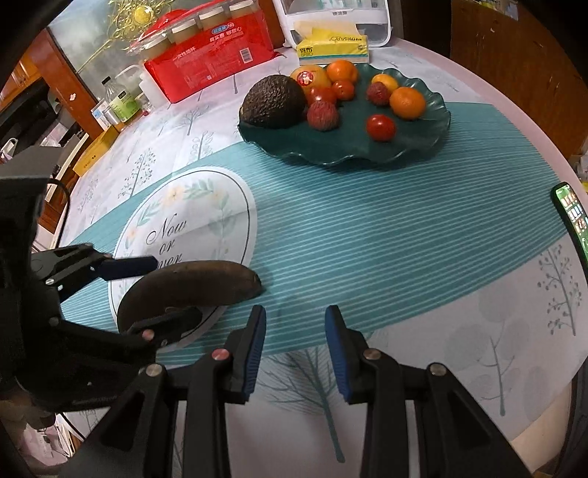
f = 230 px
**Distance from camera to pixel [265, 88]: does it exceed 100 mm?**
Yes

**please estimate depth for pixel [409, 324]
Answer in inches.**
About 4.8 in

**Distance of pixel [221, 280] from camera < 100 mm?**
No

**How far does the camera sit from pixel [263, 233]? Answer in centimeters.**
About 17.3 cm

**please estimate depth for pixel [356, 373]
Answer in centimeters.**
About 7.1 cm

